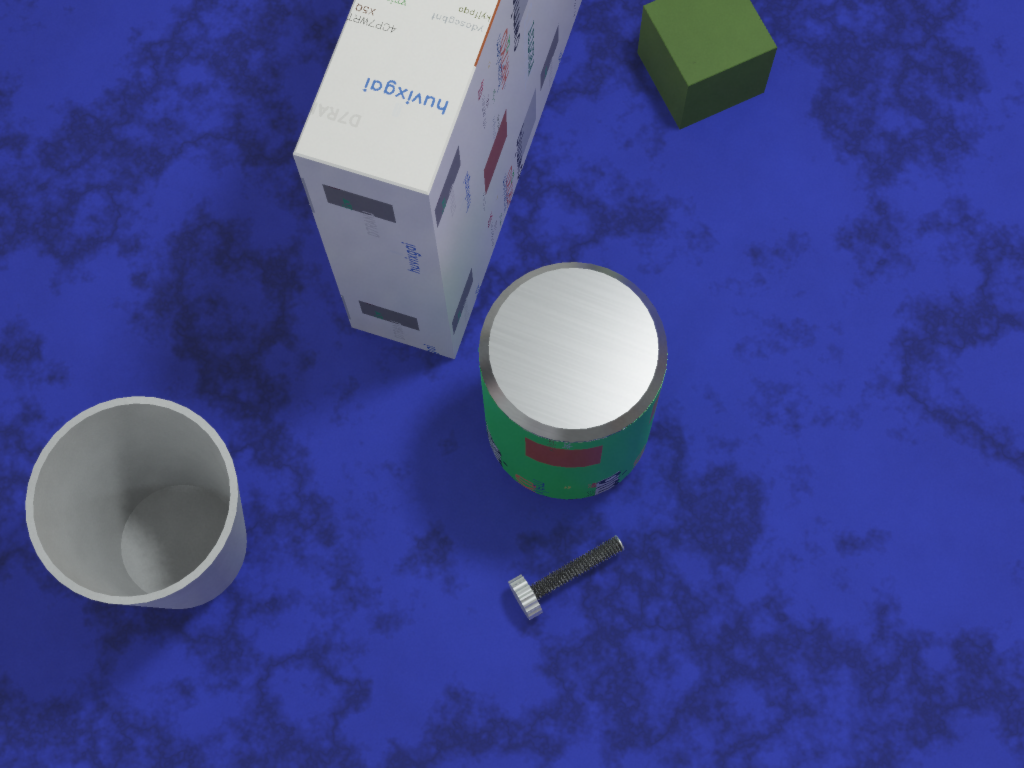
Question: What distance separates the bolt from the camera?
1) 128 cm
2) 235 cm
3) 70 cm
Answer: 3

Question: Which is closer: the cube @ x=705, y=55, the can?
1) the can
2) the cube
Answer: 1

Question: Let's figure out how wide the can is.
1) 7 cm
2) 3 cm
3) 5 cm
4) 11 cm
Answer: 1

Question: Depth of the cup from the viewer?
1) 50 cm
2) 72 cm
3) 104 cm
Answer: 2

